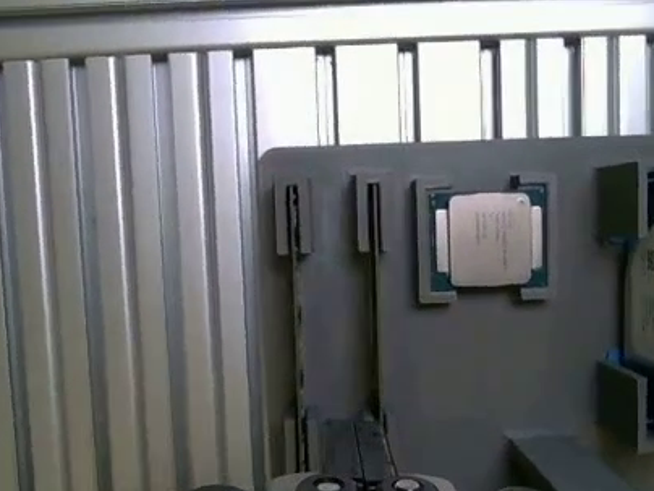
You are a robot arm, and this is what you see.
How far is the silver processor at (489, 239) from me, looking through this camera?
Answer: Its depth is about 294 mm.
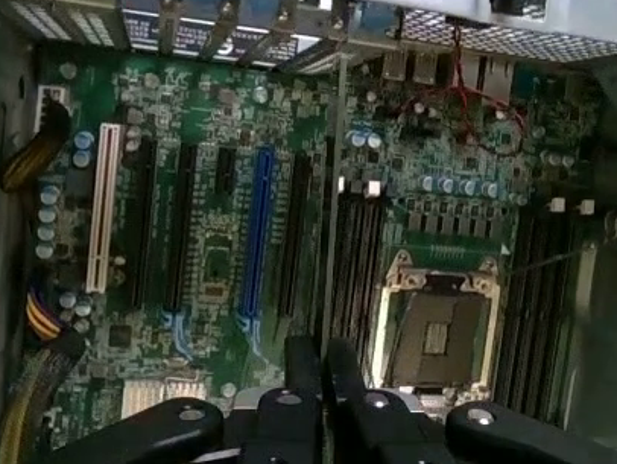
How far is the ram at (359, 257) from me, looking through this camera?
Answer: Its depth is about 347 mm.
